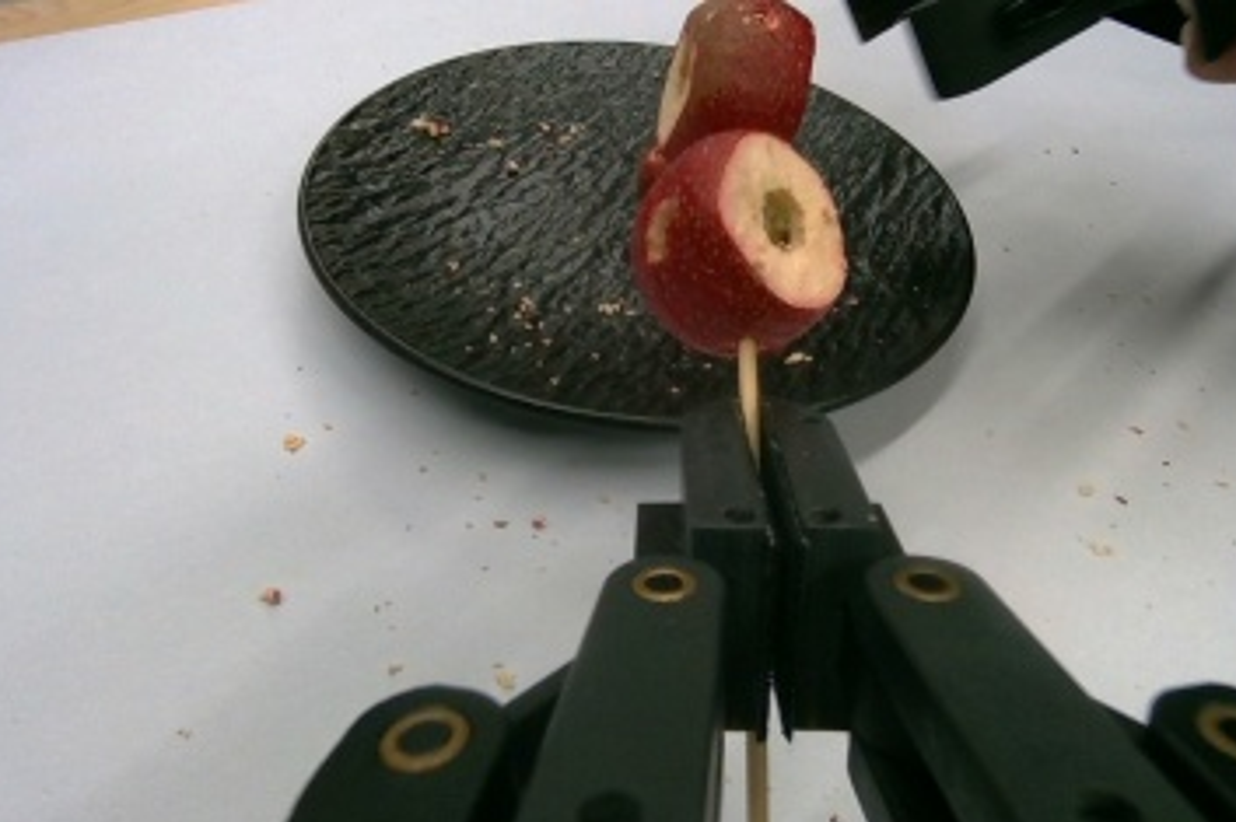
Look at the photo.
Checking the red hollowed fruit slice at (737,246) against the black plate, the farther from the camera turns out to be the black plate.
